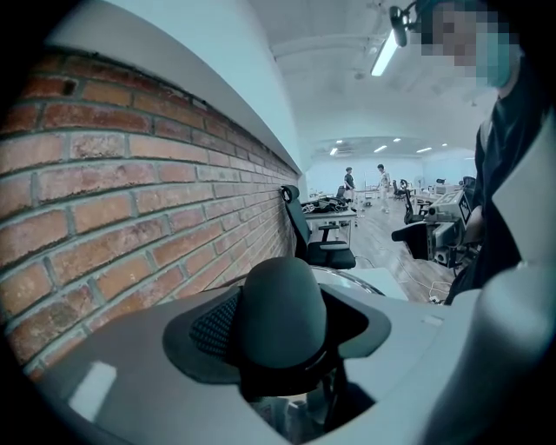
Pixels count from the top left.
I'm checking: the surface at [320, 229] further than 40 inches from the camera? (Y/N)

Y

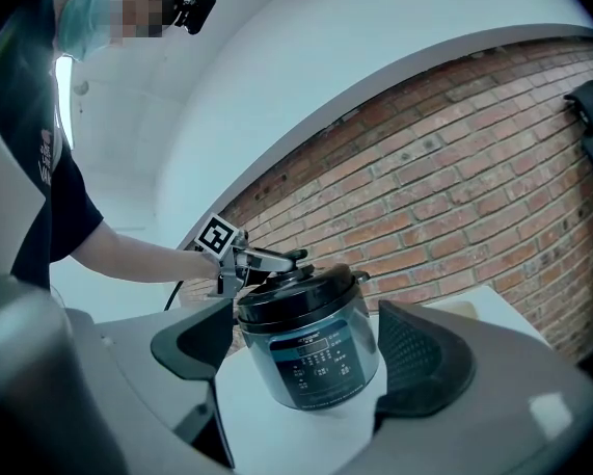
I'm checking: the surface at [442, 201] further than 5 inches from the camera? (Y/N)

Y

